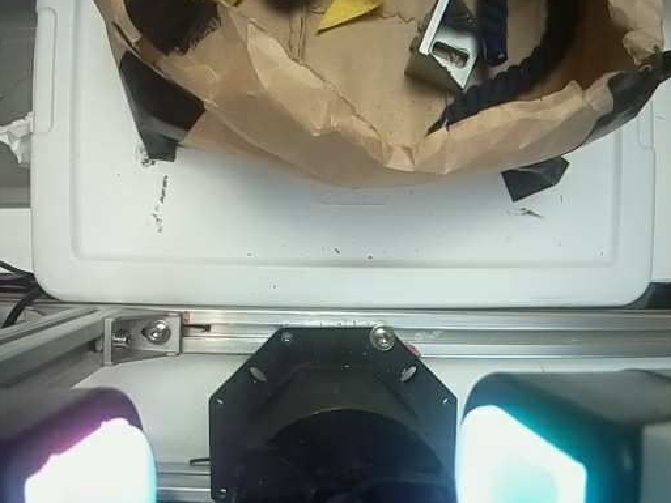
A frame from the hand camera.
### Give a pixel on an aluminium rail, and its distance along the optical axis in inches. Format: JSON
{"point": [441, 333], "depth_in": 11.6}

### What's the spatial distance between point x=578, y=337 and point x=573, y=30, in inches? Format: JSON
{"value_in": 7.9}

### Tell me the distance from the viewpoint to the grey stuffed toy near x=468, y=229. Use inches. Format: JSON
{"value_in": null}

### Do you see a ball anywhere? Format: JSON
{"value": false}

